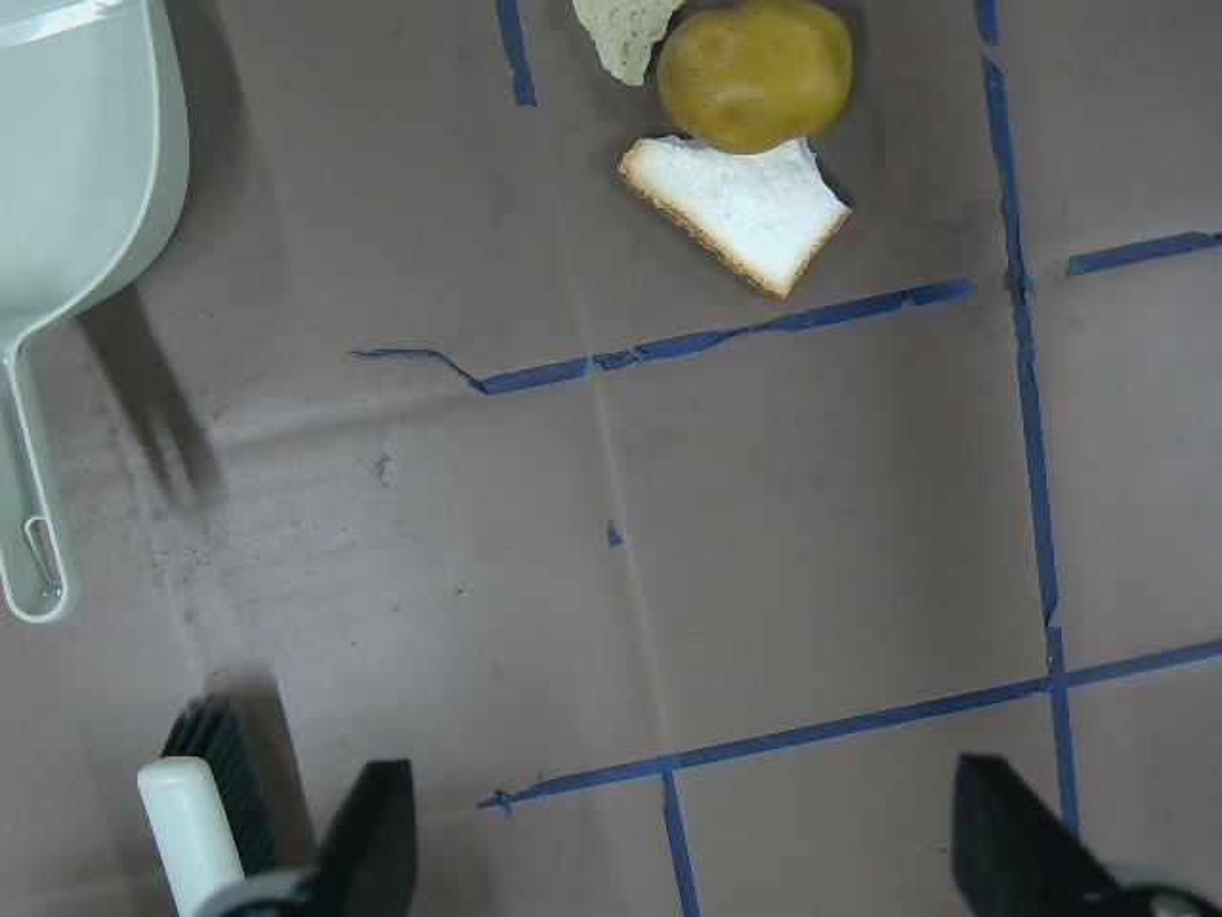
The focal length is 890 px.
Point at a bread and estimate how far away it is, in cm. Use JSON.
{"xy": [760, 211], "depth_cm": 45.0}
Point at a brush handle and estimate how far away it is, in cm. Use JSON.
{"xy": [197, 849], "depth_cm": 45.9}
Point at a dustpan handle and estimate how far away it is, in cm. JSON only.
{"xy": [41, 568], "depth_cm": 41.1}
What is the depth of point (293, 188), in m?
0.454
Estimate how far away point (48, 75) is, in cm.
43.6
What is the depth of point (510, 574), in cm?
49.9
